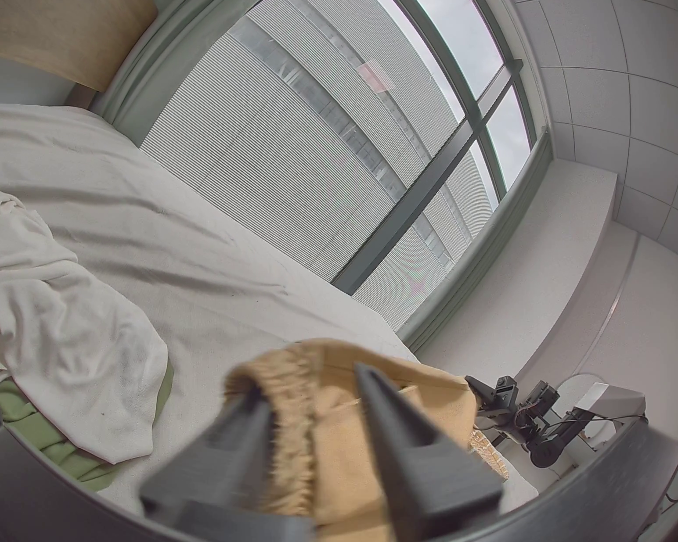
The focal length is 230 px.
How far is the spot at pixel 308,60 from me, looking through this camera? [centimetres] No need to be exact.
81 centimetres
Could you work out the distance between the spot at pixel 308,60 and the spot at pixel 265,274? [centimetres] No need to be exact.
103 centimetres
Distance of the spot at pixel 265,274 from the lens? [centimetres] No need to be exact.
65 centimetres
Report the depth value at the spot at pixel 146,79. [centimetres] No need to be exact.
47 centimetres
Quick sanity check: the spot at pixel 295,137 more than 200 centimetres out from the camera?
no
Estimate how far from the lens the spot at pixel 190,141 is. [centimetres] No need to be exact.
76 centimetres
